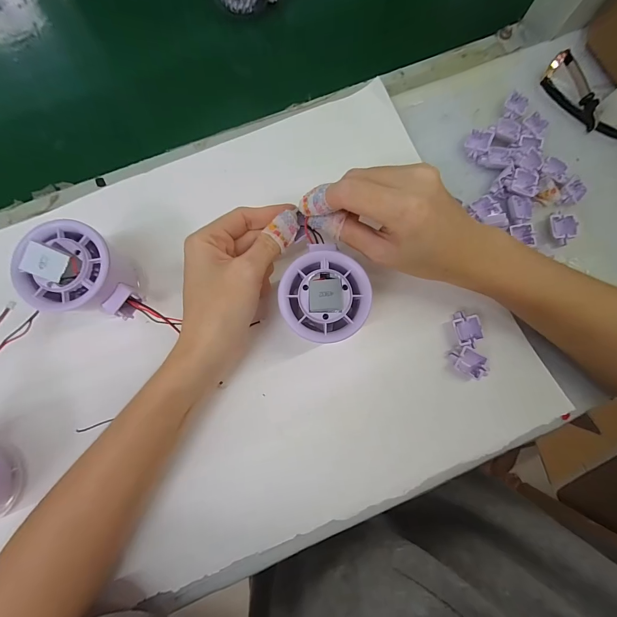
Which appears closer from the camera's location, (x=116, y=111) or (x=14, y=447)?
(x=14, y=447)

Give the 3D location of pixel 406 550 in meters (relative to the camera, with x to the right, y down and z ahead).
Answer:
(0.069, 0.169, 0.209)

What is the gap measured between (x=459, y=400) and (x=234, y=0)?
410 mm

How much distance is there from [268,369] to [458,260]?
157 mm

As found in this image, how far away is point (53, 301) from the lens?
0.629 feet

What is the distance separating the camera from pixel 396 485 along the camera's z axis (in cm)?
21.3

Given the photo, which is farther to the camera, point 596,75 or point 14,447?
point 596,75

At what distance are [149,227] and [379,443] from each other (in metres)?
0.249

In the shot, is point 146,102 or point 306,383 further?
point 146,102

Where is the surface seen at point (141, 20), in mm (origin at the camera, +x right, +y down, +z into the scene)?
(-272, -469, 489)

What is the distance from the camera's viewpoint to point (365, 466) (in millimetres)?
223

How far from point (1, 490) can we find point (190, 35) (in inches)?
26.95

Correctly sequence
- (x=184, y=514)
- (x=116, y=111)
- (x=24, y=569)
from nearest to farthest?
(x=24, y=569) < (x=184, y=514) < (x=116, y=111)

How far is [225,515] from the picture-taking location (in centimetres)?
21.4

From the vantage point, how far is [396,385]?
23.5 centimetres

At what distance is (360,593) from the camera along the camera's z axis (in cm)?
19.3

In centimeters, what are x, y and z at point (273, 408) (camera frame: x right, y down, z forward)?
(-2.8, 7.8, 23.4)

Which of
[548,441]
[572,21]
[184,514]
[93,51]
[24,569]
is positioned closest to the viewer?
[24,569]

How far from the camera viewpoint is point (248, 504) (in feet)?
0.711

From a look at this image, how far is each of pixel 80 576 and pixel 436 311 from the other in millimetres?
292

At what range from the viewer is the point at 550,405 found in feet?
0.718

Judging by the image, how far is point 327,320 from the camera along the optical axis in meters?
0.189

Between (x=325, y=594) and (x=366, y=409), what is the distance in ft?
0.400
